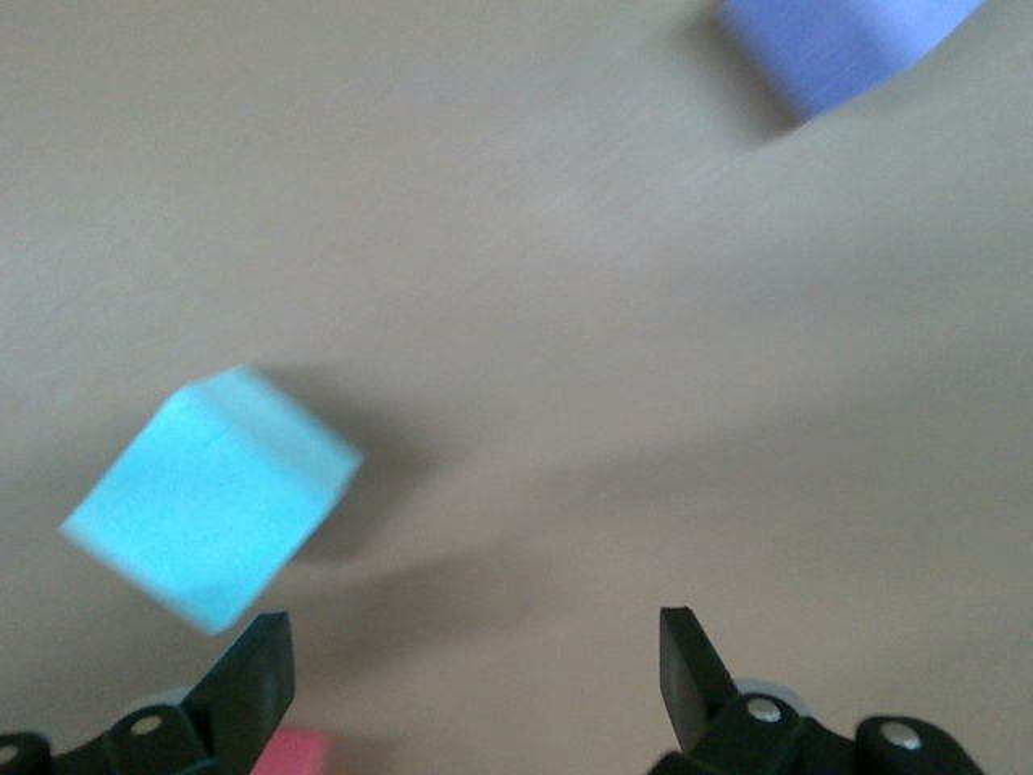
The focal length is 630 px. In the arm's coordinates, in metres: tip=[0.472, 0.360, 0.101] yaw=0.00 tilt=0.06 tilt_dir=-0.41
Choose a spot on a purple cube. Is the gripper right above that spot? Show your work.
Purple cube: at (849, 47)
Where the gripper would land: (479, 492)
Error right in the image ≈ 0.127 m
Error up in the image ≈ 0.166 m
Image right, in the arm's axes = (cos(yaw), sin(yaw)) = (cos(0.00), sin(0.00)) = (1.000, 0.000)
Image up, in the arm's axes = (-sin(yaw), cos(yaw)) = (0.000, 1.000)
Move = error right * image right + error up * image up = 0.127 * (1.000, 0.000) + 0.166 * (0.000, 1.000) = (0.127, 0.166) m
New position = tip + move = (0.472, 0.360) + (0.127, 0.166) = (0.599, 0.526) m
Distance to move = sqrt(0.127^2 + 0.166^2) = 0.209 m
Lined up (within 0.02 m)? 0.209 >= 0.02, so no
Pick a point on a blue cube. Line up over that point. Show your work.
Blue cube: at (210, 498)
Where the gripper would land: (479, 492)
Error right in the image ≈ -0.085 m
Error up in the image ≈ 0.021 m
Image right, in the arm's axes = (cos(yaw), sin(yaw)) = (cos(0.00), sin(0.00)) = (1.000, 0.000)
Image up, in the arm's axes = (-sin(yaw), cos(yaw)) = (0.000, 1.000)
Move = error right * image right + error up * image up = -0.085 * (1.000, 0.000) + 0.021 * (0.000, 1.000) = (-0.085, 0.021) m
New position = tip + move = (0.472, 0.360) + (-0.085, 0.021) = (0.387, 0.381) m
Distance to move = sqrt((-0.085)^2 + 0.021^2) = 0.088 m
Lined up before moving (within 0.02 m)? 0.088 >= 0.02, so no
